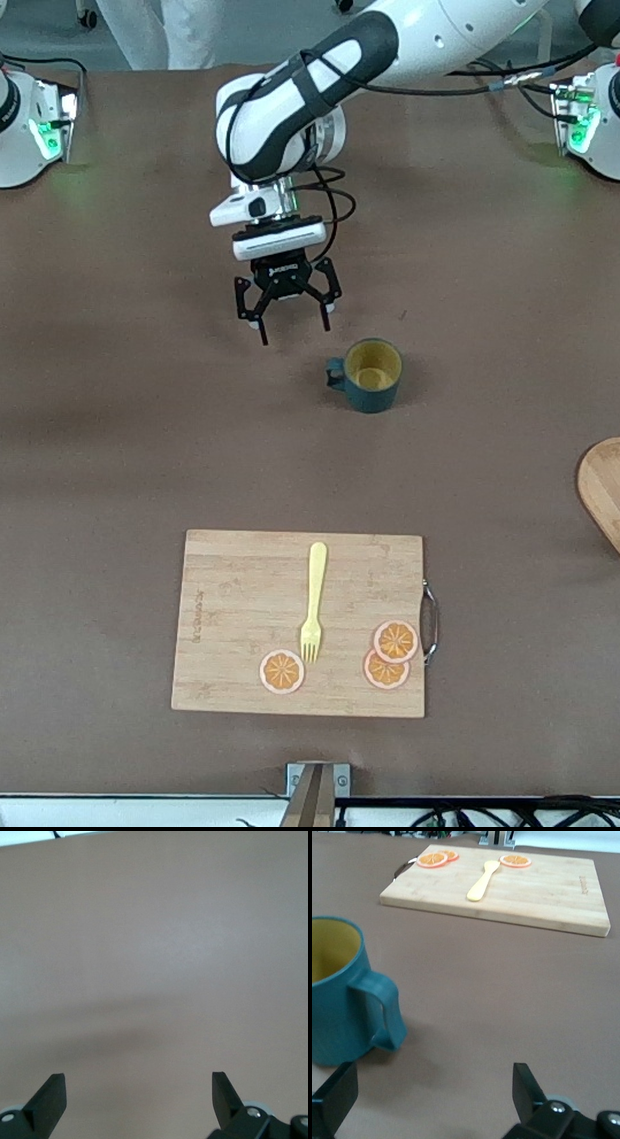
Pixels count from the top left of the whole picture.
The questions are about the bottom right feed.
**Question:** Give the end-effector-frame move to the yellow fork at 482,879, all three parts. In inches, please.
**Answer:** 2.3 inches right, 7.8 inches up, 11.0 inches forward

